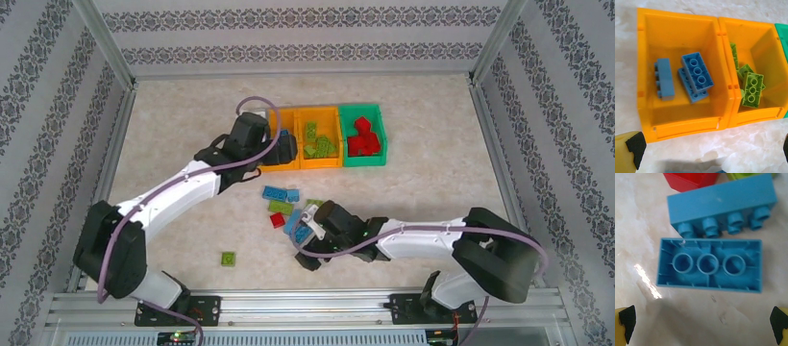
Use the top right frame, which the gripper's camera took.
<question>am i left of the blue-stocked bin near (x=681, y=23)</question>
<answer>No.</answer>
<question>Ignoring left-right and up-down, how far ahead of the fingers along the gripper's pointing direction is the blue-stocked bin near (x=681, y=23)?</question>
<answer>175 mm.</answer>
